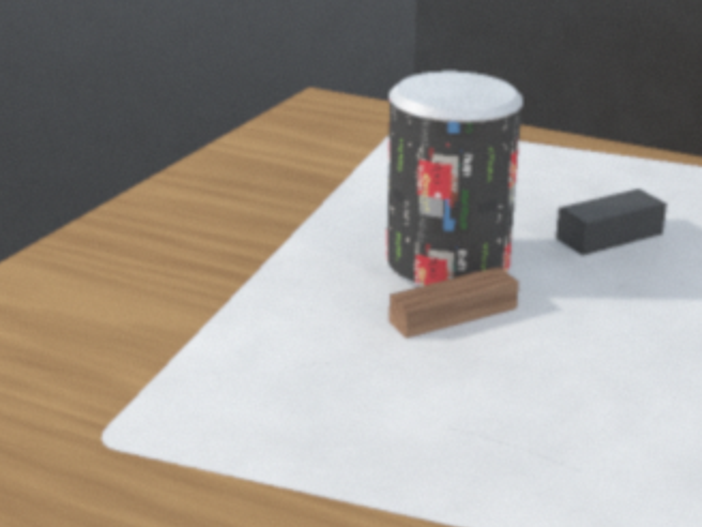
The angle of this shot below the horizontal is 27°.
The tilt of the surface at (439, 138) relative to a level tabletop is 90°.
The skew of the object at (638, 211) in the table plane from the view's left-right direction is 28°.
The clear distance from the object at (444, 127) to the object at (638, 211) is 4.3 cm.
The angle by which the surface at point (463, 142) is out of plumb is 0°.
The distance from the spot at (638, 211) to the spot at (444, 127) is 16.7 cm.
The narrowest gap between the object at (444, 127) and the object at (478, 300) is 0.5 cm.
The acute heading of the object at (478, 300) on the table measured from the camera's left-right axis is 26°.
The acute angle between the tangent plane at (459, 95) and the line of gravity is 90°.
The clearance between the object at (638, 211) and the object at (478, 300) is 7.4 cm.
